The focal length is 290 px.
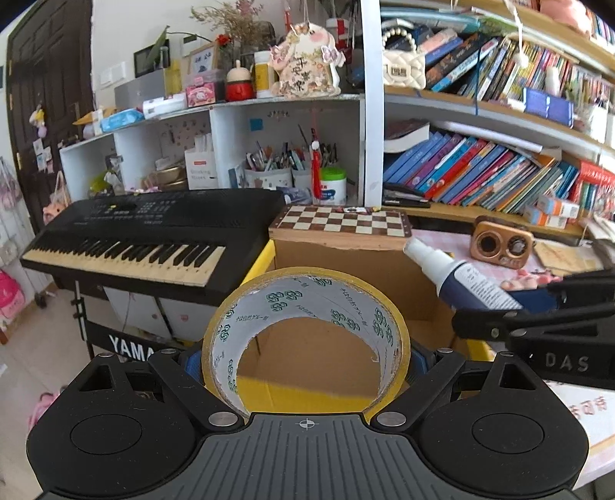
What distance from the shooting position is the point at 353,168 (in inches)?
33.42

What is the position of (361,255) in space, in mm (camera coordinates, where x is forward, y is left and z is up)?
(361, -67, 12)

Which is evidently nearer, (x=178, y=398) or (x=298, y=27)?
(x=178, y=398)

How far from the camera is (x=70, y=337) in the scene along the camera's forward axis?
1301mm

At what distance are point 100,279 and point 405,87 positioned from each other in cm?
80.9

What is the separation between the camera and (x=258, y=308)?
138 mm

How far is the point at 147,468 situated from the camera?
3.9cm

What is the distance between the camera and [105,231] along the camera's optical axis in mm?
639

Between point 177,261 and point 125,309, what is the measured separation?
35.65 inches

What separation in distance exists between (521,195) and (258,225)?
0.713 meters

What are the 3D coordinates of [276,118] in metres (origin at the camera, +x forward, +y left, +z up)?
(0.863, 0.107, 0.490)

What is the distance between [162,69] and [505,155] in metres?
1.138

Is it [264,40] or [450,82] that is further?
[264,40]

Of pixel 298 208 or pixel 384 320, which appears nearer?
pixel 384 320

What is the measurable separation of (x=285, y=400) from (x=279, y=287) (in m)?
0.107

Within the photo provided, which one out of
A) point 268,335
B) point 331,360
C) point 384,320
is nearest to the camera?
point 384,320

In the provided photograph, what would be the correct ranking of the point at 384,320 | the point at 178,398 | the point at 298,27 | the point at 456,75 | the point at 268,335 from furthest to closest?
the point at 456,75, the point at 298,27, the point at 268,335, the point at 384,320, the point at 178,398

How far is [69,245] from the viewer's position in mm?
631

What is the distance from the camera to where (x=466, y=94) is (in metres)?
0.532

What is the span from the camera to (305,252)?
37.5 centimetres

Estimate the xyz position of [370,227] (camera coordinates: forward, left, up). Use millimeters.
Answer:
(564, -124, 77)

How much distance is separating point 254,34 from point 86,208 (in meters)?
0.795

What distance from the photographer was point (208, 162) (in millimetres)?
776
